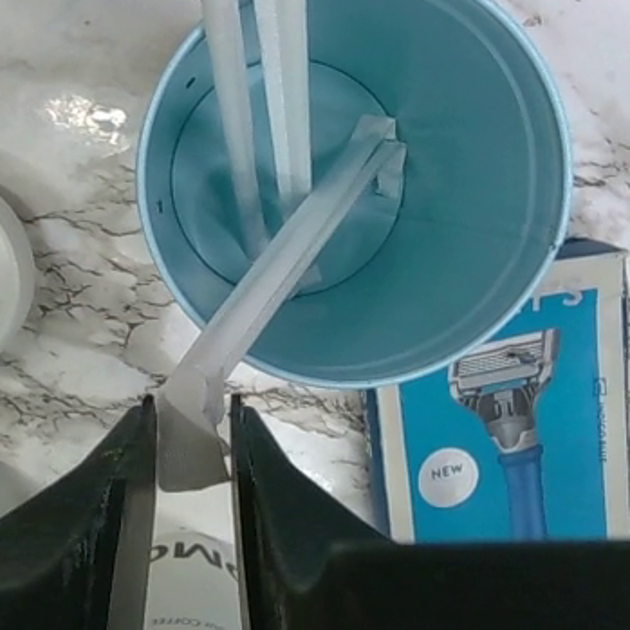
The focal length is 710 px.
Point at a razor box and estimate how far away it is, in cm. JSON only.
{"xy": [502, 446], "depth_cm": 31.9}
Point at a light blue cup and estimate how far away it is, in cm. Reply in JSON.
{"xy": [416, 47], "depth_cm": 21.4}
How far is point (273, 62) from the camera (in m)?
0.17
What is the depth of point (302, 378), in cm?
17.8
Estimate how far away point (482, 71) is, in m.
0.19
